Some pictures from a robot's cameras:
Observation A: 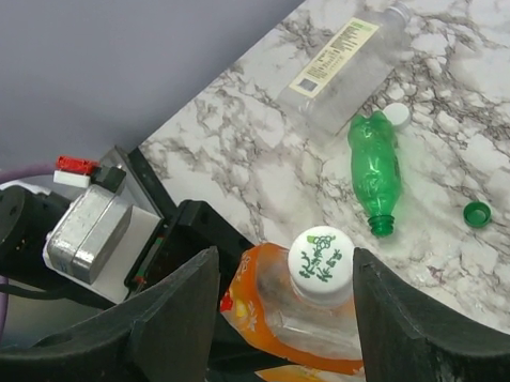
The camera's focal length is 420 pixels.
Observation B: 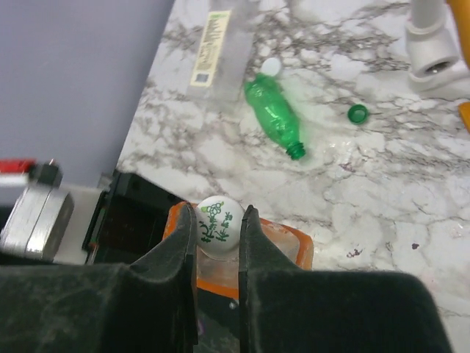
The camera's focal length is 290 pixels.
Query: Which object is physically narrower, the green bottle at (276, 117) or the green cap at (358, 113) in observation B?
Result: The green cap.
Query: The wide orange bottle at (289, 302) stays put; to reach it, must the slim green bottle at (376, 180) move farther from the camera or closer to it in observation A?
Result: Closer.
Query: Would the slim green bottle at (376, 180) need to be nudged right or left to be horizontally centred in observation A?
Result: Left.
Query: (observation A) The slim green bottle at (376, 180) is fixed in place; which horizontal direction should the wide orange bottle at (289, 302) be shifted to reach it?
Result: Right.
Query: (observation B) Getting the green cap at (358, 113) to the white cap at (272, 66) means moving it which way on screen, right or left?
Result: Left.
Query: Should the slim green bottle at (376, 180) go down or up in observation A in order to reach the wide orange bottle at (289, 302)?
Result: Down.
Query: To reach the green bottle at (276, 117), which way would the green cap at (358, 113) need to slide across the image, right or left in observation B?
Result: Left.
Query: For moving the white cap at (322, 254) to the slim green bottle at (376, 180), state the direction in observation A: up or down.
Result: Up.
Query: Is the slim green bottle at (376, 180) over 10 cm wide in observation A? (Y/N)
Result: N.
